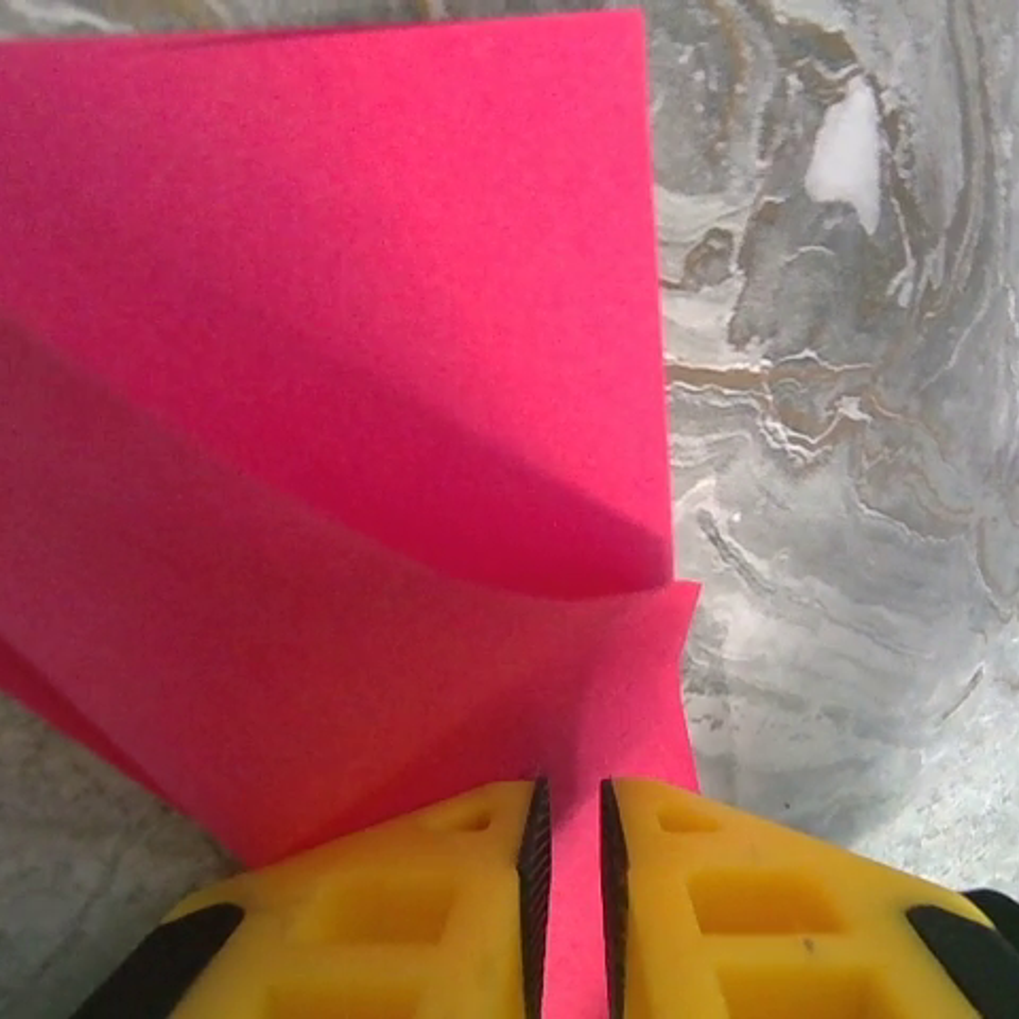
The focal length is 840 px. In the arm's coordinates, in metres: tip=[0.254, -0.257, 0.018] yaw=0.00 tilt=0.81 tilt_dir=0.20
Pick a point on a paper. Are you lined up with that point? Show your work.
Paper: at (270, 472)
Spot straight below the gripper: (550, 809)
Error right in the picture: about -0.028 m
Error up in the picture: about 0.045 m
Picture right, in the arm's axes = (cos(yaw), sin(yaw)) = (cos(0.00), sin(0.00)) = (1.000, 0.000)
Picture up, in the arm's axes = (-sin(yaw), cos(yaw)) = (0.000, 1.000)
Move = error right * picture right + error up * picture up = -0.028 * (1.000, 0.000) + 0.045 * (0.000, 1.000) = (-0.028, 0.045) m
Target = tip + move = (0.254, -0.257) + (-0.028, 0.045) = (0.226, -0.212) m
Length of the move = sqrt((-0.028)^2 + 0.045^2) = 0.053 m
Lined up (within 0.02 m)? 0.053 >= 0.02, so no
